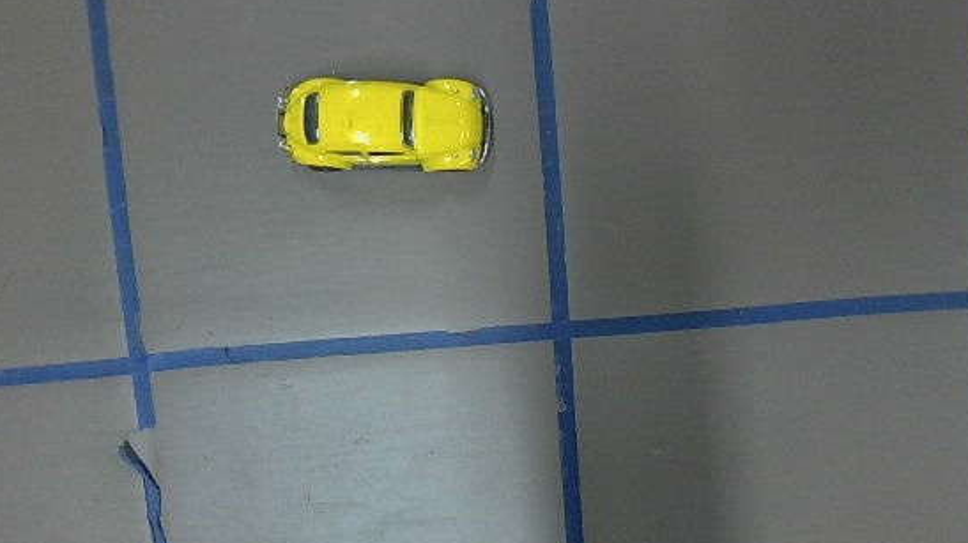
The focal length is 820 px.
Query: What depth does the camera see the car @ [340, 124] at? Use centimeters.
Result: 42.7cm
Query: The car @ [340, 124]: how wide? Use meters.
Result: 0.044m
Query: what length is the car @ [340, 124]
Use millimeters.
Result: 115mm
